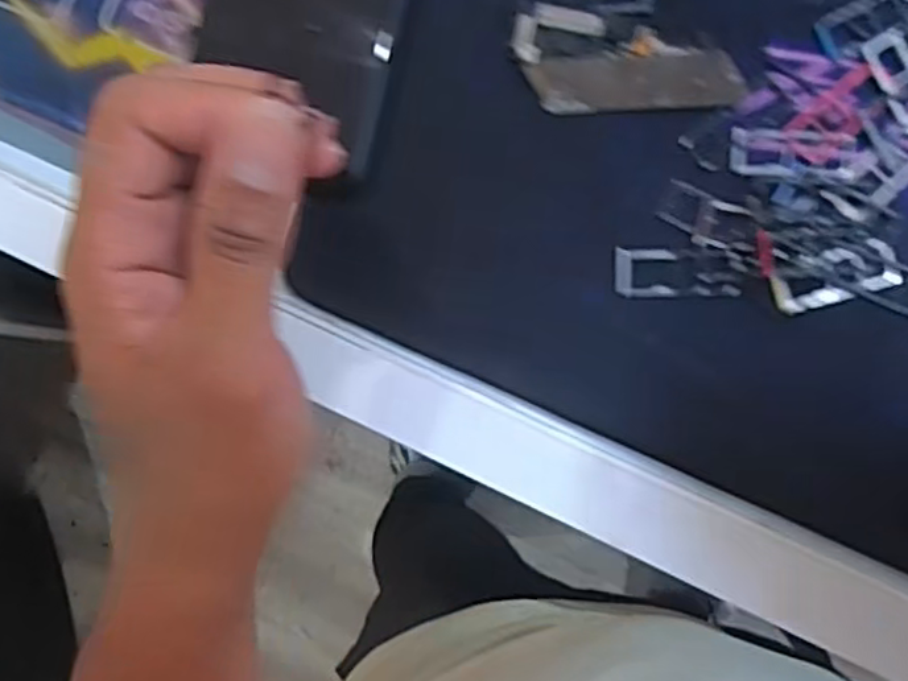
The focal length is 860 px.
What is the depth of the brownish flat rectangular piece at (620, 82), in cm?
29.7
